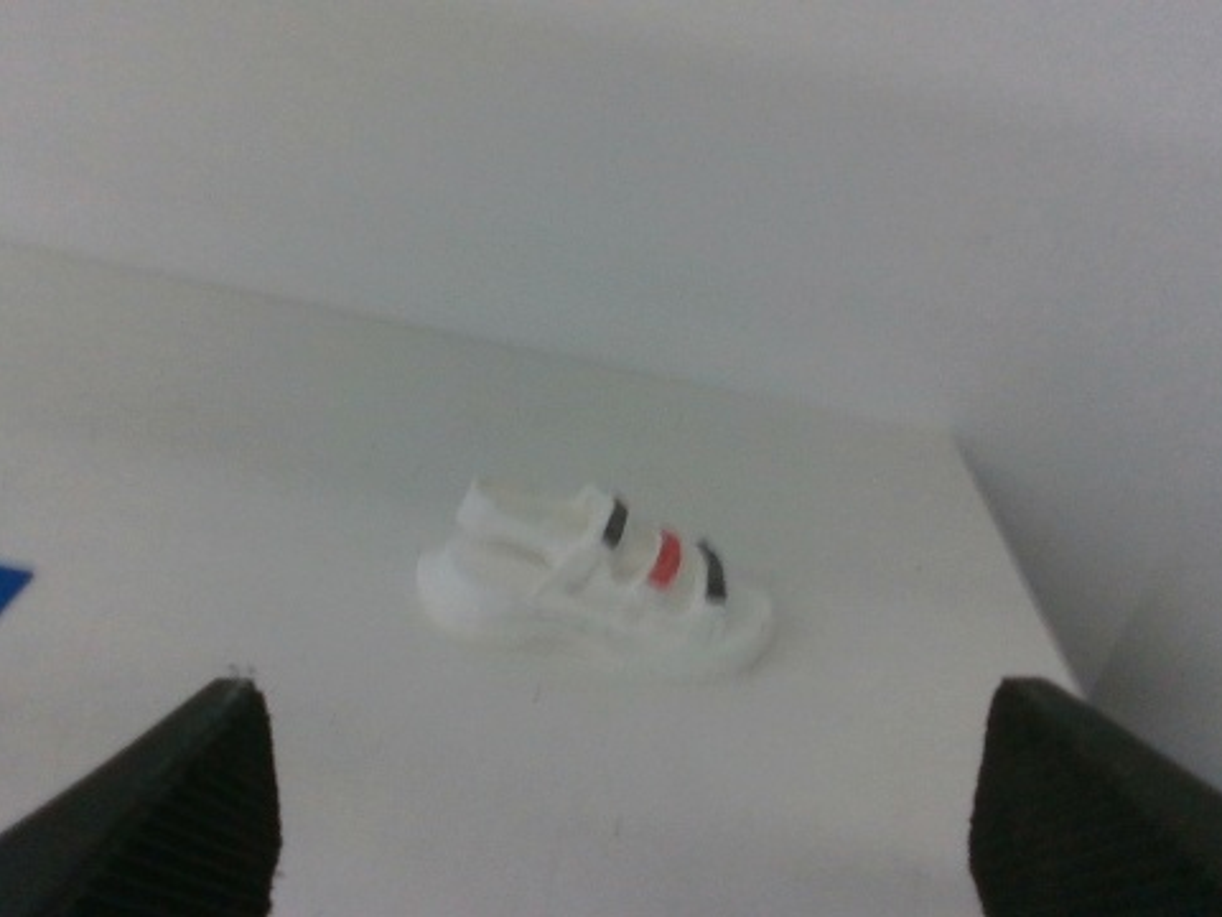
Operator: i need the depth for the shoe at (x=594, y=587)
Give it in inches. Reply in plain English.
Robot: The distance between the lens and the shoe at (x=594, y=587) is 16.1 inches.
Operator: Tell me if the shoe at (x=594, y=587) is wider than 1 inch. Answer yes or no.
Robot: yes
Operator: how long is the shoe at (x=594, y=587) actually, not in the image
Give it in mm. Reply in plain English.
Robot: The longest measurement of the shoe at (x=594, y=587) is around 128 millimetres.
